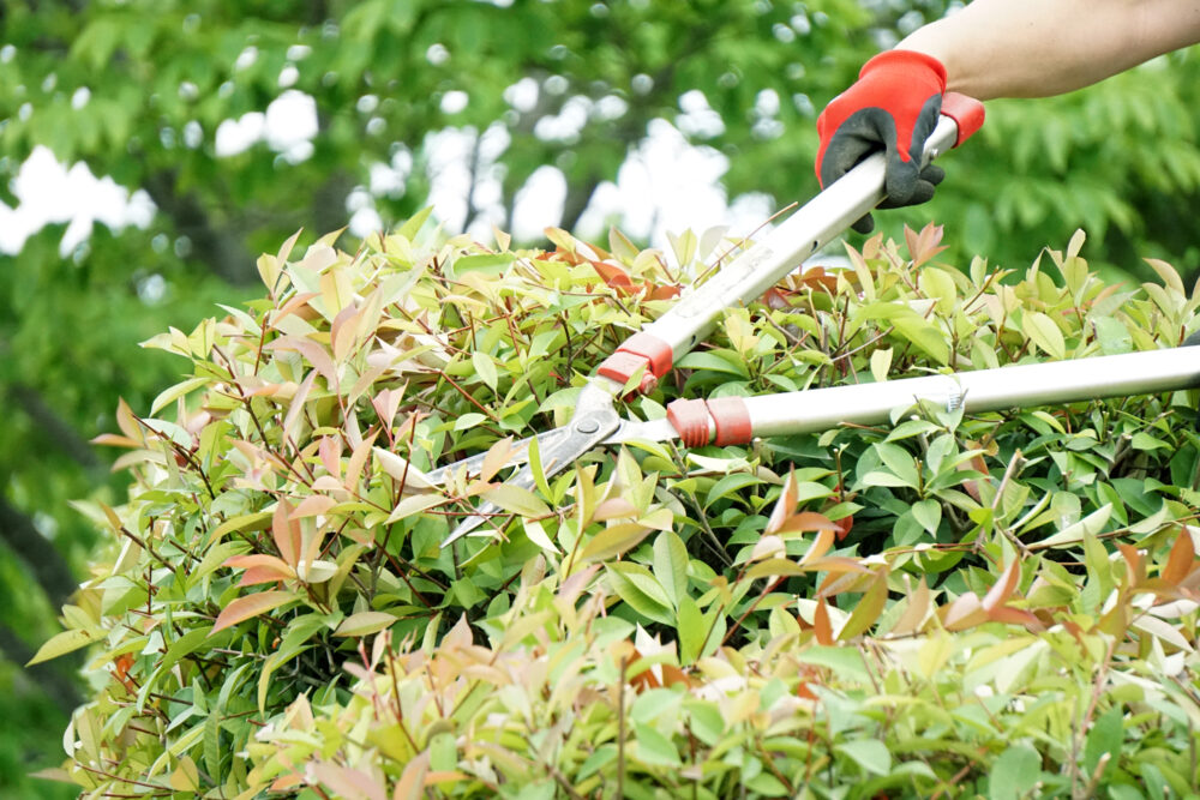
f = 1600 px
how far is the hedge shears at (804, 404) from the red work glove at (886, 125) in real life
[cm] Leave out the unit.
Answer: 28.6
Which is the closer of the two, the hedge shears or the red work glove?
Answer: hedge shears
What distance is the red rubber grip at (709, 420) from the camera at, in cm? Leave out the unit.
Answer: 93.3
